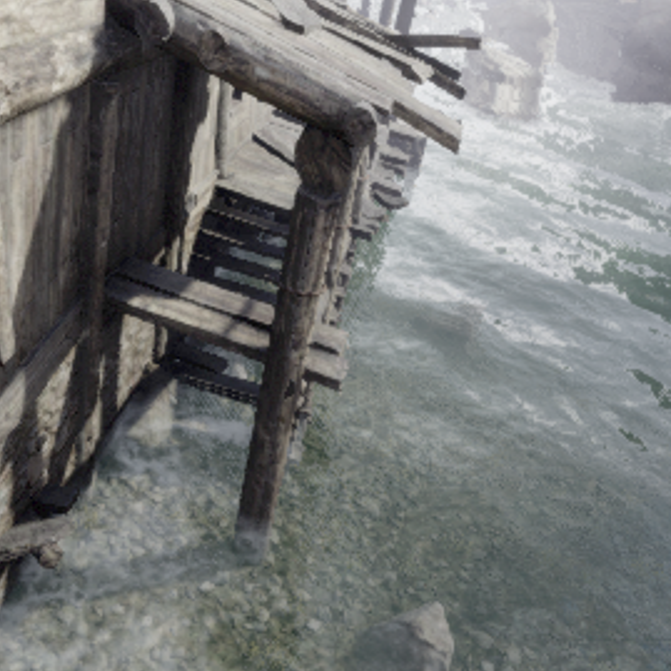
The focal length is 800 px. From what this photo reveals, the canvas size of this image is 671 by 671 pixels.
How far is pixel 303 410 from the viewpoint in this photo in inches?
436

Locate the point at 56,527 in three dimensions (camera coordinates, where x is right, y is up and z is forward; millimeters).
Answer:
(-2617, -1817, 7216)

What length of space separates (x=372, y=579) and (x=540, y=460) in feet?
14.7

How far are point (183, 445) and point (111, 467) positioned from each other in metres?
1.14

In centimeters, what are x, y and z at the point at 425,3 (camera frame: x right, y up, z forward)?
(645, 2380, 6209)

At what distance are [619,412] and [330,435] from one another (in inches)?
245

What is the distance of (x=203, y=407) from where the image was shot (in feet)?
37.5

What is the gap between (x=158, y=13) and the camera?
6.79 m

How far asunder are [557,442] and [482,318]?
14.0 feet

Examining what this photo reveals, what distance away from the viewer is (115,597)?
8173 millimetres

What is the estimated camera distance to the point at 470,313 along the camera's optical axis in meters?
16.2

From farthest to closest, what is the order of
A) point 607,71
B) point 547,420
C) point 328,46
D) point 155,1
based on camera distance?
point 607,71 → point 547,420 → point 328,46 → point 155,1

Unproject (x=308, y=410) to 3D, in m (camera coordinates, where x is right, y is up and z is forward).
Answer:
(-0.40, -1.10, 11.10)

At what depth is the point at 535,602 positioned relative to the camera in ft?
32.9

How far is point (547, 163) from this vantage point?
29.9 m

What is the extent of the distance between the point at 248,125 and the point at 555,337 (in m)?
7.72

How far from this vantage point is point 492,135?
31818 millimetres

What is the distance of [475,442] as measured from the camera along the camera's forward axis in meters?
12.9

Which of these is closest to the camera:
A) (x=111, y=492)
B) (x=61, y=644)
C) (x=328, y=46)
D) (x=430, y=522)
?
(x=61, y=644)

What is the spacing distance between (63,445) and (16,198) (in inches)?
120

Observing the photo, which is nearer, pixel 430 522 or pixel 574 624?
pixel 574 624

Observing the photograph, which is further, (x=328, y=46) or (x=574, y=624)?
(x=574, y=624)

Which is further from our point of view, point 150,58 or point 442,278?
point 442,278
